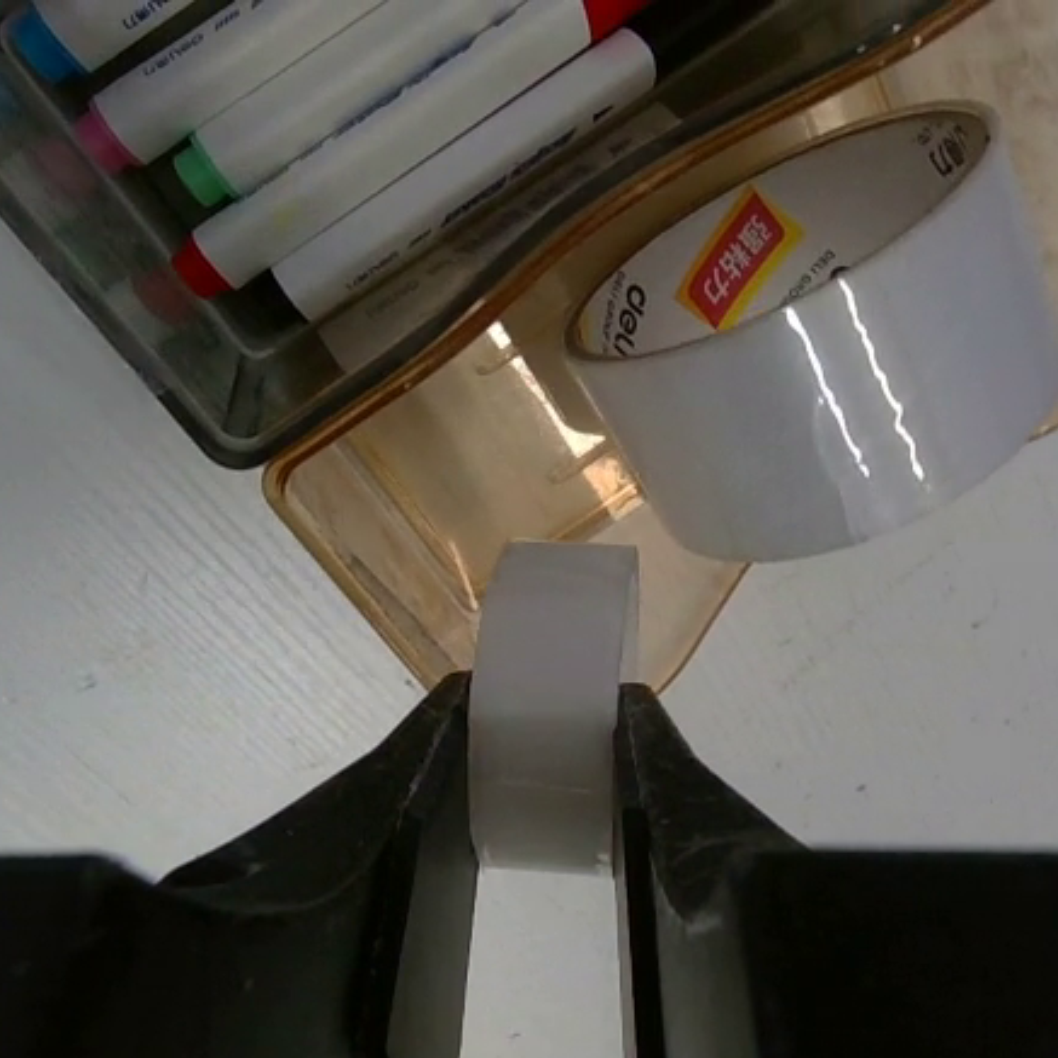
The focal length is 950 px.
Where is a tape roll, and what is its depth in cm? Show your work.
Pixel: (821, 357)
Edge pixels: (629, 462), (1033, 236)
Span in pixels = sqrt((1033 - 629)**2 + (462 - 236)**2) = 463 px
Physical span ~ 7.3 cm
Depth = focal length * physical span / span in pixels = 950 * 7.3 / 463 = 15.0 cm
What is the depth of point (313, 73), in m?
0.172
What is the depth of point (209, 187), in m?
0.175
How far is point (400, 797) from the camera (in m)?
0.094
